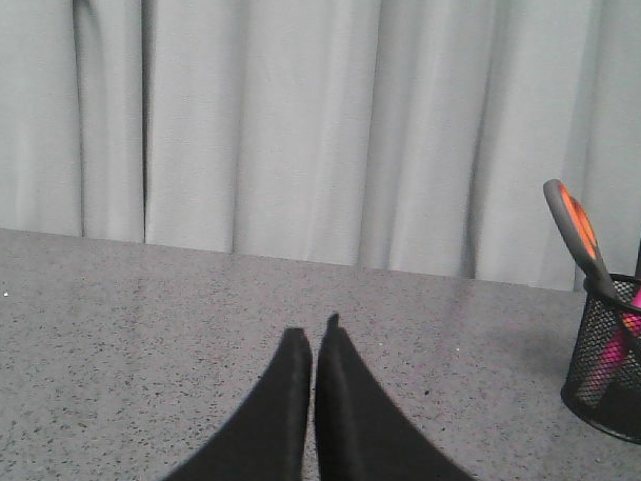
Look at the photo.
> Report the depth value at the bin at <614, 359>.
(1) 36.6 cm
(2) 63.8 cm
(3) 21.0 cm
(1)
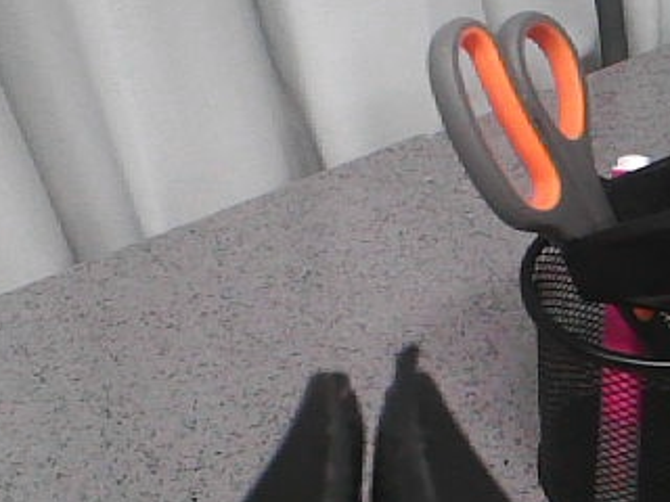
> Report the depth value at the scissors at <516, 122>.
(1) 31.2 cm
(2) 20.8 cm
(1)
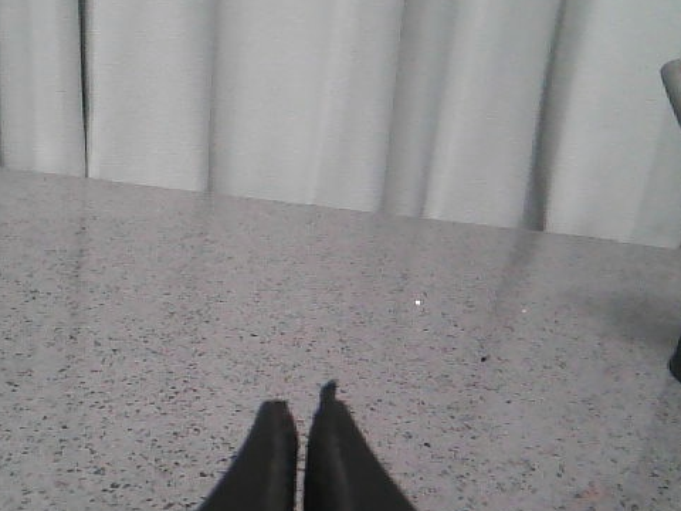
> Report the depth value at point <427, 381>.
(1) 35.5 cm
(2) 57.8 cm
(1)
